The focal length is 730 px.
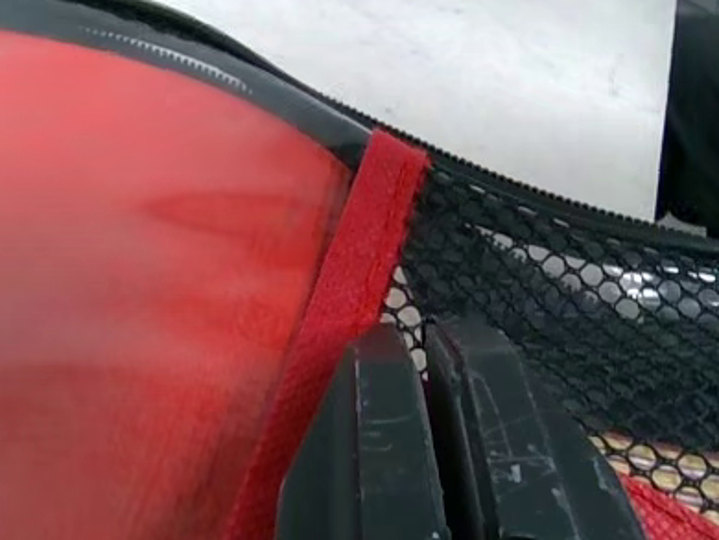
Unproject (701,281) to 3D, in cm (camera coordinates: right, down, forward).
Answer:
(5.8, 0.2, 12.3)

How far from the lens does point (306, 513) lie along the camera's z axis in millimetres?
64

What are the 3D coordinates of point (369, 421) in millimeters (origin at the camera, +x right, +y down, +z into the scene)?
(1, 15, 70)

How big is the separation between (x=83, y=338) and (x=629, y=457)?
0.082 meters

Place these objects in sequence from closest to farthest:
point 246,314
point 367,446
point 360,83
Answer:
point 367,446 < point 246,314 < point 360,83

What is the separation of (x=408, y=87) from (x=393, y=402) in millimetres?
145

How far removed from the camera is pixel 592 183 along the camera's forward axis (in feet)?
0.635

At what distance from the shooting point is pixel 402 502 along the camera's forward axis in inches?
2.42

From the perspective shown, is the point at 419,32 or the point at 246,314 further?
the point at 419,32

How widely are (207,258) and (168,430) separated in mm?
30

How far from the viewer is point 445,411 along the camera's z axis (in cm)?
7.5

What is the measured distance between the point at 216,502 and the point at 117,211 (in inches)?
2.02

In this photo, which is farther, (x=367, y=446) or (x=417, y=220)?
(x=417, y=220)

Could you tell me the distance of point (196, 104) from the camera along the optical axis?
13.1 centimetres

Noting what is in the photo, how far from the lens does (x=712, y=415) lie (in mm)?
114

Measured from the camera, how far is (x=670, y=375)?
0.117 meters

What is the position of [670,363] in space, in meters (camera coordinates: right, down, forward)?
(0.050, 0.015, 0.118)

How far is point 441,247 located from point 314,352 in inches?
1.21

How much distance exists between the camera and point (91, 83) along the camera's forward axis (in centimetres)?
12.9

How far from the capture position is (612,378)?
0.116 m

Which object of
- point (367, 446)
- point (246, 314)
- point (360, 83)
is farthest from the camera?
point (360, 83)

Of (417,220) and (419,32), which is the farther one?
(419,32)

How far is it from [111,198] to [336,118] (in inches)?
1.69
